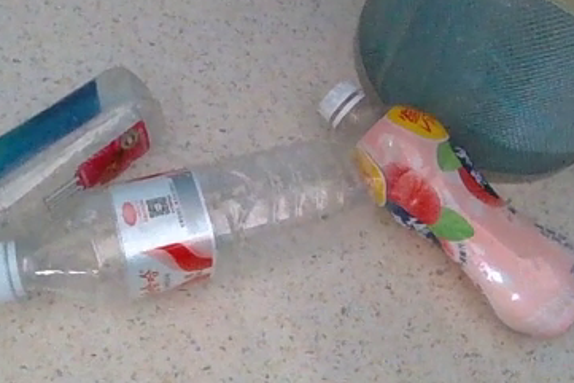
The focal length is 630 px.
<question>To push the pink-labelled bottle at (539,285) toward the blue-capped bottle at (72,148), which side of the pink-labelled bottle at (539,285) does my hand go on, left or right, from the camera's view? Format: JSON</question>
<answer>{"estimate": "right"}</answer>
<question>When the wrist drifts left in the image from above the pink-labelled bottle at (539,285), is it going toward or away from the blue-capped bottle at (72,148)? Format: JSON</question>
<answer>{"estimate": "toward"}</answer>
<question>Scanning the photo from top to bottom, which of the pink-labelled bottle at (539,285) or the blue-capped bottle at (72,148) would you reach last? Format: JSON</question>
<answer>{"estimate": "the pink-labelled bottle"}</answer>
